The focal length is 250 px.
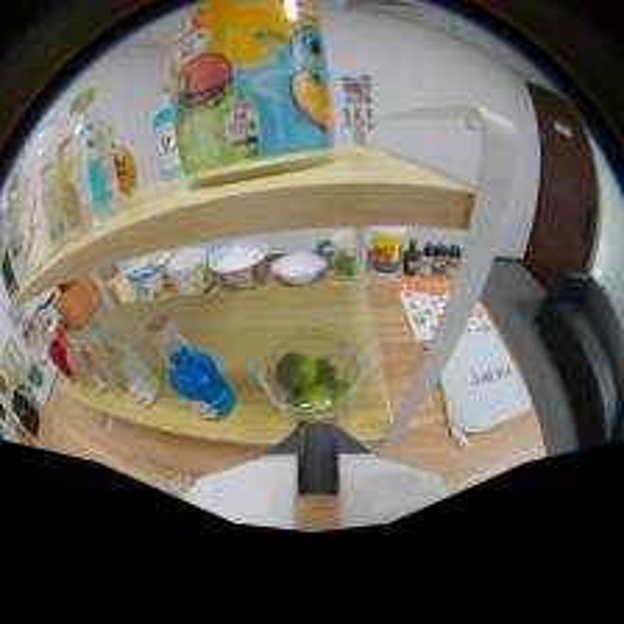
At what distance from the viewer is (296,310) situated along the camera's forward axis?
0.903 ft

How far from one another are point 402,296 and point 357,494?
511 mm

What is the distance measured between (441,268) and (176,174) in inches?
23.80

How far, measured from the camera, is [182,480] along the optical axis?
0.679 ft

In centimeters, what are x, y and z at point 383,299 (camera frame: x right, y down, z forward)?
(15.7, -3.2, 52.4)

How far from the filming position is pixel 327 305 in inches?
10.99

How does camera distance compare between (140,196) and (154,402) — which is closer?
(140,196)

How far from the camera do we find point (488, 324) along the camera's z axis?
1.434 feet

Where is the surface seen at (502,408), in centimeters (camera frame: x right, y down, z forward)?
(30.9, 15.3, 27.8)

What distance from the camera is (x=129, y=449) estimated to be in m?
0.280

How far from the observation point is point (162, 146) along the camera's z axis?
12.1cm

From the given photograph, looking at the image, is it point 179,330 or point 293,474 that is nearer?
point 293,474

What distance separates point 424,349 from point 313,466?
14.79 inches

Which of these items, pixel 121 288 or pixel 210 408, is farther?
pixel 121 288

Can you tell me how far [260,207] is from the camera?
0.166ft

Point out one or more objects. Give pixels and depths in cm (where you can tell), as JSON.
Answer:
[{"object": "tabletop", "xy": [405, 366], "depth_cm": 39.0}, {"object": "clear glass bowl", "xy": [313, 369]}, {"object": "blue-liquid bottle", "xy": [199, 377], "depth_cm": 15.0}]

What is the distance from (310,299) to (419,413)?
0.238 metres

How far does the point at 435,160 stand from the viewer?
4.769 ft
